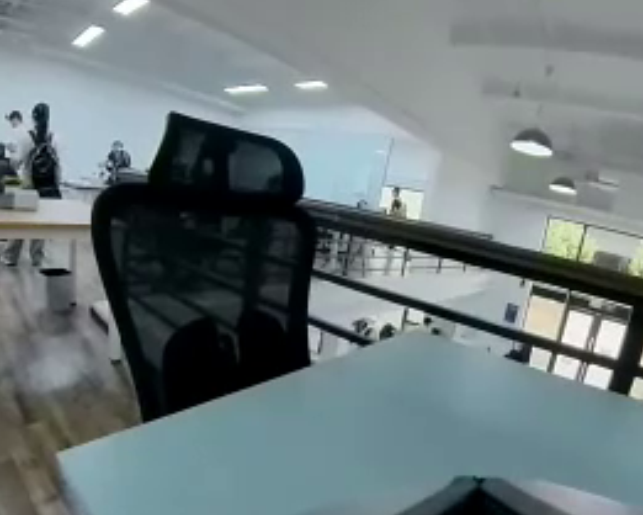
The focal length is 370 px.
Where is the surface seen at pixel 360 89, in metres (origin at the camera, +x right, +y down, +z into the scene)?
(0.338, -1.784, 3.902)

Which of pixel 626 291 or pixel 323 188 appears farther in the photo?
pixel 323 188

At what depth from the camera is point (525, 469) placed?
387 mm

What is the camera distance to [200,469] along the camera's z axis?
0.38 m

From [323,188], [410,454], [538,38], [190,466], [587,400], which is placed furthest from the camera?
[323,188]

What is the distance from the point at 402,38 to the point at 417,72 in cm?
51.9

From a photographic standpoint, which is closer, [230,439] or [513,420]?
[230,439]

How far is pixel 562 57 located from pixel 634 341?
15.144ft

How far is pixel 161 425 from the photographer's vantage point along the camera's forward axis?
0.45 m

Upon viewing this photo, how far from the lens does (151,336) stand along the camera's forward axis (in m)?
0.70

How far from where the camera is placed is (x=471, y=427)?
1.613 feet

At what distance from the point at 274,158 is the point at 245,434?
0.62 metres

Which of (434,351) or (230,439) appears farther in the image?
(434,351)

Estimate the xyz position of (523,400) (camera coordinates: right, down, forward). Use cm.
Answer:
(36.1, 26.8, 58.4)

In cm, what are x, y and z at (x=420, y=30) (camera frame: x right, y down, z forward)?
(105.4, -292.5, 435.5)

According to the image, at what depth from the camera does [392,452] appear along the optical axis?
1.414 ft

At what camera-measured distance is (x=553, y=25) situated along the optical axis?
339.1 cm

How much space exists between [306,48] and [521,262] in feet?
10.15

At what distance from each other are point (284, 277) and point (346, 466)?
0.58 m

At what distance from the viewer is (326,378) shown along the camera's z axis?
632 millimetres

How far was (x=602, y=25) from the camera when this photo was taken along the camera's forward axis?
2.98 meters

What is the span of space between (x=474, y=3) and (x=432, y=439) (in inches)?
188.28

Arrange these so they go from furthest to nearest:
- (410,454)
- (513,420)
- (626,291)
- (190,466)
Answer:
(626,291) > (513,420) > (410,454) > (190,466)
